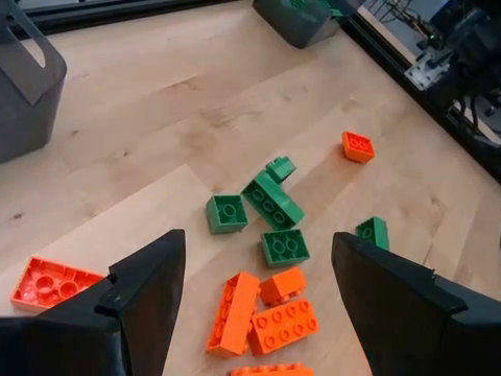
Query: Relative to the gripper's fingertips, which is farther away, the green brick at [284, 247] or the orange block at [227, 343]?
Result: green brick
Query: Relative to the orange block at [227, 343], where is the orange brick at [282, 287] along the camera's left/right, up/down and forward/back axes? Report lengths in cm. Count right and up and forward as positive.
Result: +4.9, +3.1, +4.2
